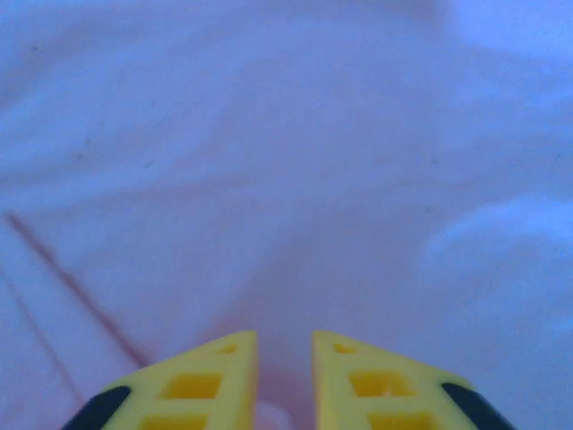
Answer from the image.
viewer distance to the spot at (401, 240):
13 centimetres.
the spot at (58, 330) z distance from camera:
13 centimetres.
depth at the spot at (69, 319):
13 centimetres.
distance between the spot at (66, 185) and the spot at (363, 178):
11 centimetres.
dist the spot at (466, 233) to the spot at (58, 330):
15 centimetres.
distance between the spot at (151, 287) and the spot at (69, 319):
3 centimetres.
